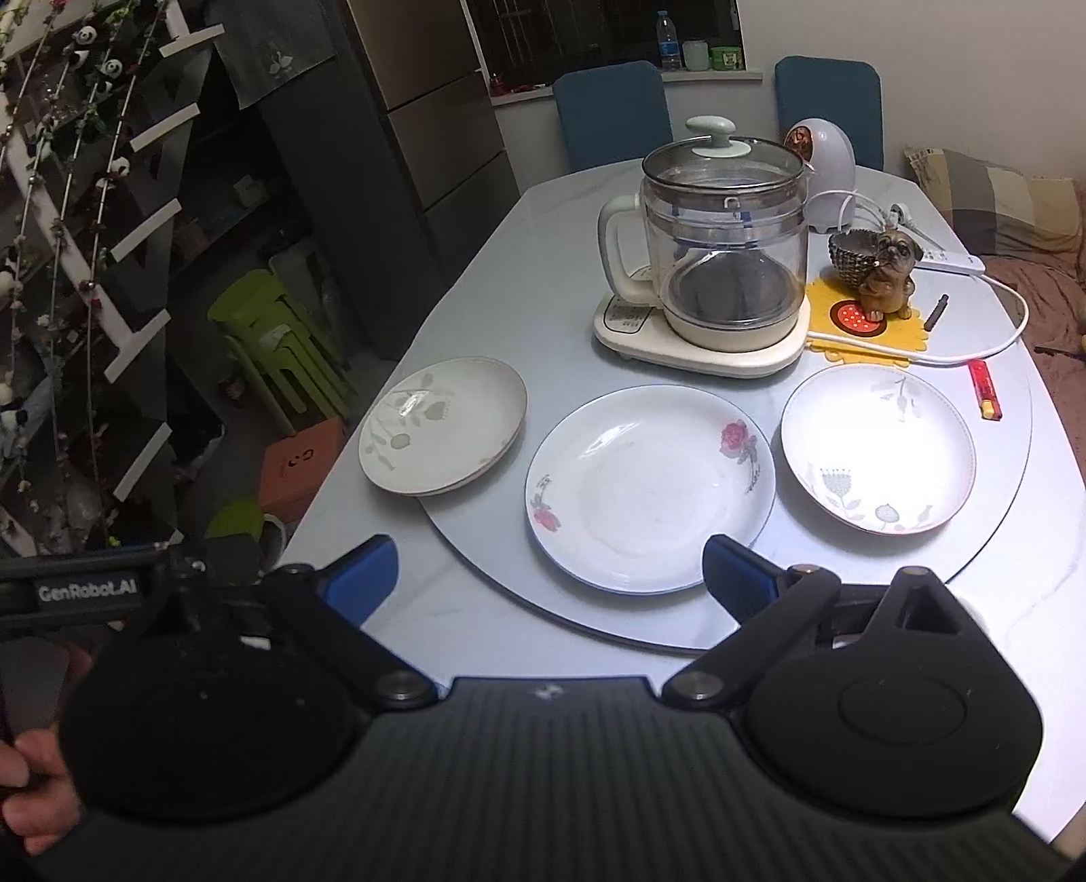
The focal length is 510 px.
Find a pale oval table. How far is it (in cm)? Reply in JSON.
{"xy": [516, 271], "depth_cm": 75.5}
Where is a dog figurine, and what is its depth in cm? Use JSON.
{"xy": [889, 271], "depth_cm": 43.7}
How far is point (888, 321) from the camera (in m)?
0.48
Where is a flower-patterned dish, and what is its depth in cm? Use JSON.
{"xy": [879, 458], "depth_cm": 37.5}
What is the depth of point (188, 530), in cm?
152.7
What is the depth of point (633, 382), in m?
0.51
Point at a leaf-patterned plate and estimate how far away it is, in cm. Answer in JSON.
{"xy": [444, 434], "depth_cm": 53.0}
